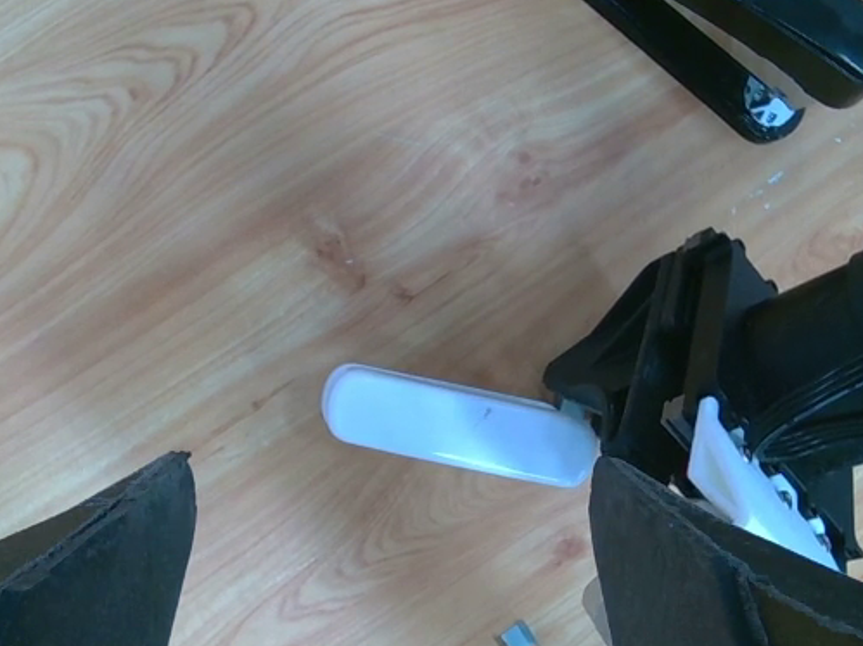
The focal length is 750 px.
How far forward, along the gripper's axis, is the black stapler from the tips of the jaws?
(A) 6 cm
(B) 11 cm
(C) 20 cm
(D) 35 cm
(C) 20 cm
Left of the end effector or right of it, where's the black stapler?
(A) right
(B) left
(A) right
